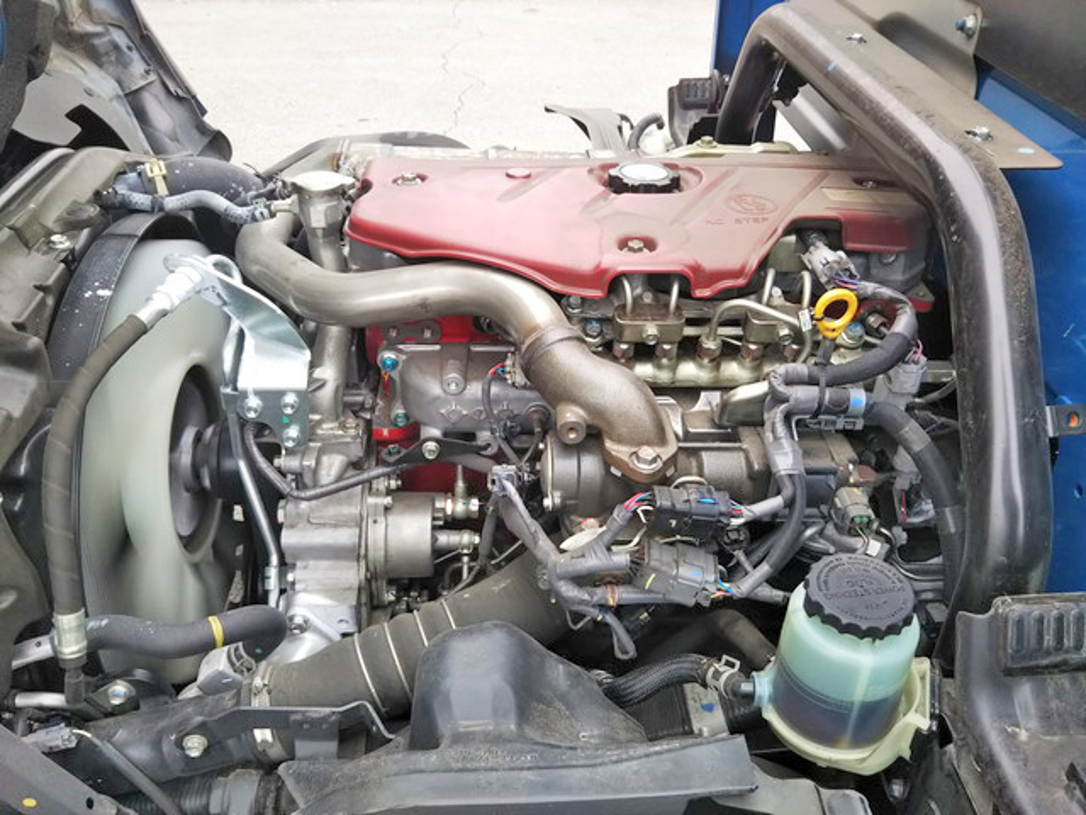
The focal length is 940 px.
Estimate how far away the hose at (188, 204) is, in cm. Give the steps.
Edges: (104, 192), (274, 214)
True size: about 16.8 cm
Apparent size = sqrt((274 - 104)^2 + (214 - 192)^2) = 171 px
Depth = focal length * true size / apparent size = 940 * 16.8 / 171 = 92.4 cm
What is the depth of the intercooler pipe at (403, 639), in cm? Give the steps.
Edges: (252, 699), (538, 576)
True size: about 25.0 cm
Apparent size = sqrt((538 - 252)^2 + (699 - 576)^2) = 311 px
Depth = focal length * true size / apparent size = 940 * 25.0 / 311 = 75.6 cm
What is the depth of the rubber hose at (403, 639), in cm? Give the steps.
Edges: (271, 704), (539, 584)
True size: about 23.6 cm
Apparent size = sqrt((539 - 271)^2 + (704 - 584)^2) = 294 px
Depth = focal length * true size / apparent size = 940 * 23.6 / 294 = 75.5 cm
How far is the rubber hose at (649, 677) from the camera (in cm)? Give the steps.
Edges: (603, 693), (712, 663)
True size: about 8.5 cm
Apparent size = sqrt((712 - 603)^2 + (693 - 663)^2) = 113 px
Depth = focal length * true size / apparent size = 940 * 8.5 / 113 = 70.7 cm
